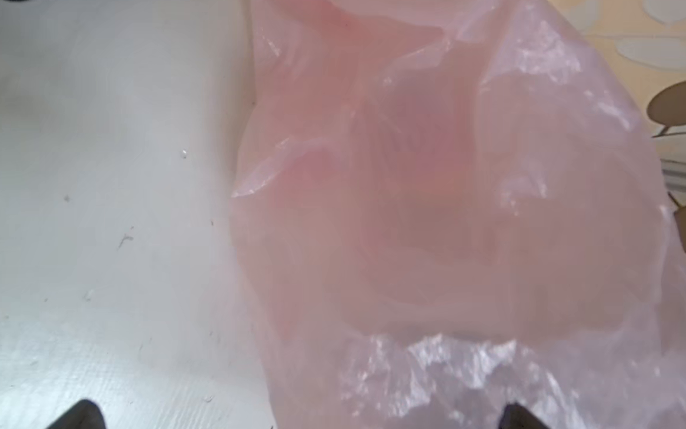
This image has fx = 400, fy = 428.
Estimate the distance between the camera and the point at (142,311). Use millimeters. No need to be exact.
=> 176
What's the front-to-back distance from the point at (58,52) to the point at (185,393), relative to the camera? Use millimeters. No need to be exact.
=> 81
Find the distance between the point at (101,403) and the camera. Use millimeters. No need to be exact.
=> 173
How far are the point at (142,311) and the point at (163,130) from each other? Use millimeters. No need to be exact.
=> 79
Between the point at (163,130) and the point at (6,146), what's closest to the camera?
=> point at (6,146)
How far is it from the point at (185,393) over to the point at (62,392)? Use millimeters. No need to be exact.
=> 62
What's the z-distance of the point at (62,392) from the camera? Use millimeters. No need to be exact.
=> 159
